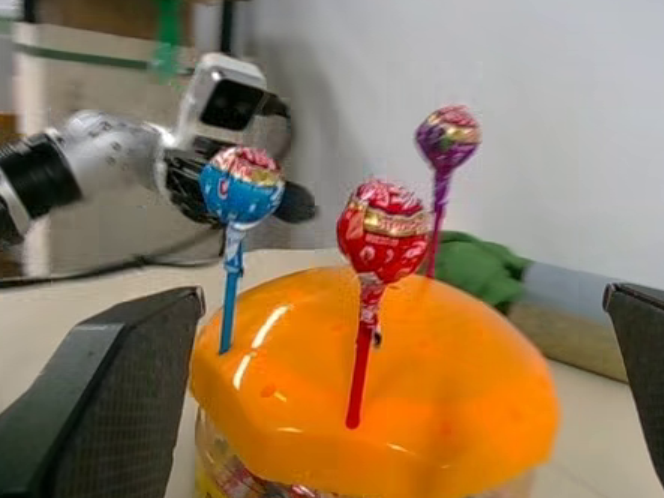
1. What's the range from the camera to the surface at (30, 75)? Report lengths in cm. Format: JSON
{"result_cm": 115.7}
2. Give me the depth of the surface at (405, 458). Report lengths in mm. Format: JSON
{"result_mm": 176}
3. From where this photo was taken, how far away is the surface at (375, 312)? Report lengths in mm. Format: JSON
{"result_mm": 170}
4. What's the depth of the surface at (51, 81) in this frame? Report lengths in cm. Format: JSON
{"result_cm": 113.3}
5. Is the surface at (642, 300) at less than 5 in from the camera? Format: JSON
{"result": true}
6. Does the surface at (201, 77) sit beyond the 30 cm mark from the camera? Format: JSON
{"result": true}
